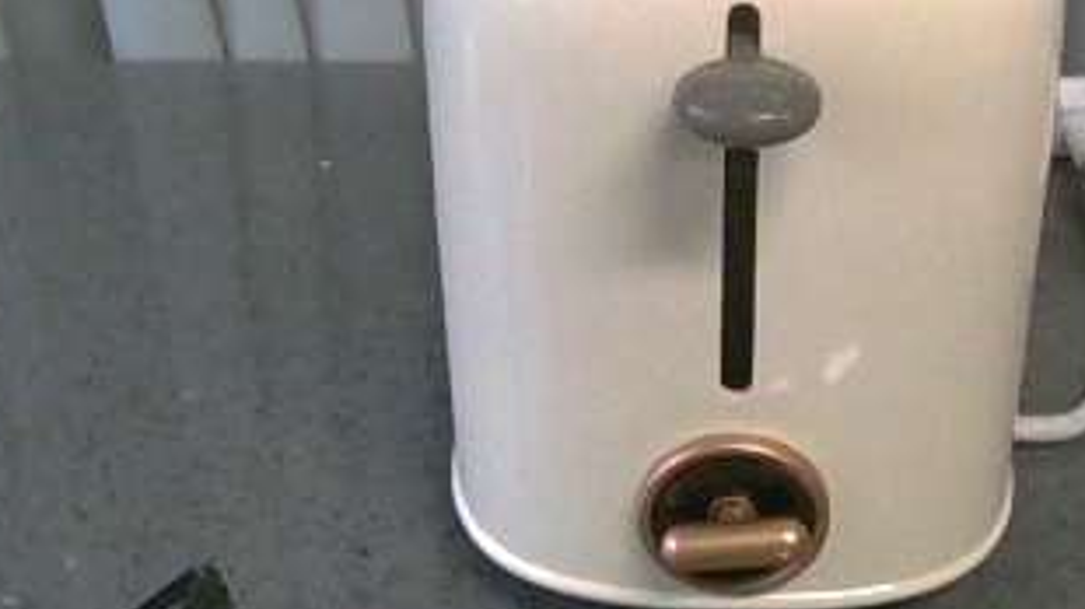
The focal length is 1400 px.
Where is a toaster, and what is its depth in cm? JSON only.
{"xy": [740, 89], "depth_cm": 23.2}
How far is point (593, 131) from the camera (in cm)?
25.6
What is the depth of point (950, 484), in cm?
29.7
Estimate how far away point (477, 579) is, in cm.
33.3
